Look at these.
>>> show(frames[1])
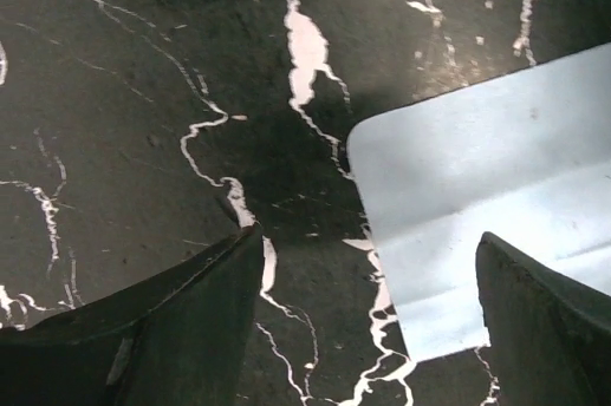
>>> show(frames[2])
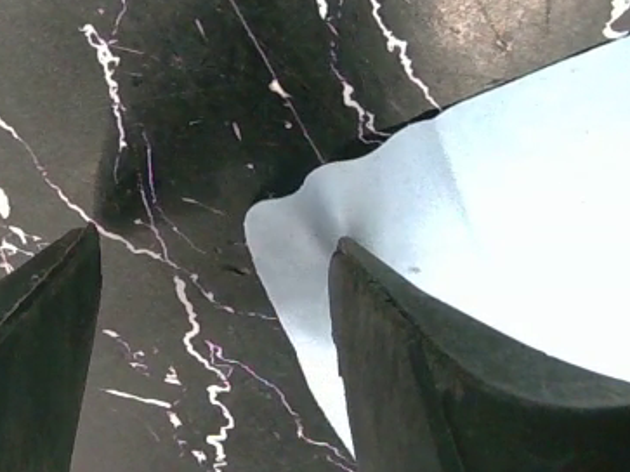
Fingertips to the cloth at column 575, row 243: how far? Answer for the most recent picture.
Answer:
7.9 centimetres.
